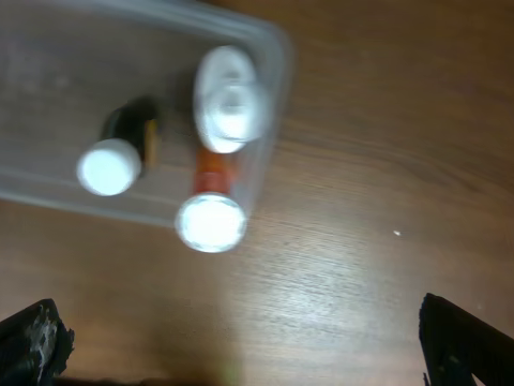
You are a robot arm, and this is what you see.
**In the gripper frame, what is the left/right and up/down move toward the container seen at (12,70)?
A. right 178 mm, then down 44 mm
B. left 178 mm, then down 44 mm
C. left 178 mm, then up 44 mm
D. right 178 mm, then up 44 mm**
C

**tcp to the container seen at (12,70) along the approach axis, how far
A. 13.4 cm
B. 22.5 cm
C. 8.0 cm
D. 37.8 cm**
B

